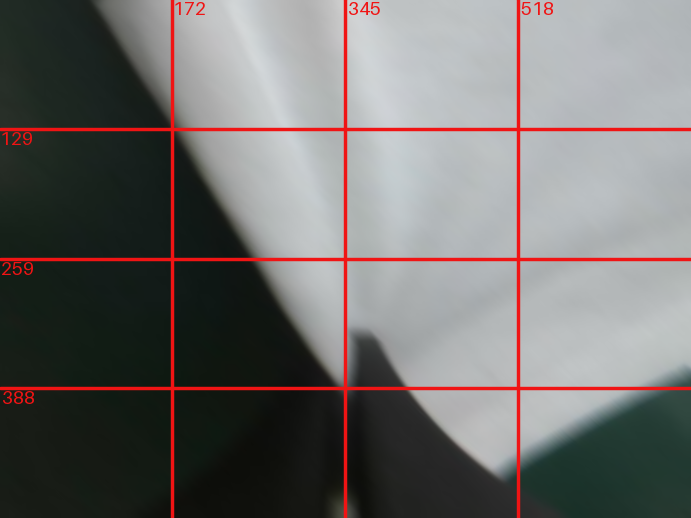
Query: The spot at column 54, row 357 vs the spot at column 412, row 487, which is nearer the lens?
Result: the spot at column 412, row 487
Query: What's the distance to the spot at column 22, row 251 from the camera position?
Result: 10 cm
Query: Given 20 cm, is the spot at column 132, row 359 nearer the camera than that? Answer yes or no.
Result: yes
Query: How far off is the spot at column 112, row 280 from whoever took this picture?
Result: 11 cm
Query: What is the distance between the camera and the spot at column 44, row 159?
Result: 10 cm
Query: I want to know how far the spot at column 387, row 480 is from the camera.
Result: 7 cm
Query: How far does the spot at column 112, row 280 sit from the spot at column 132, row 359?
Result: 2 cm
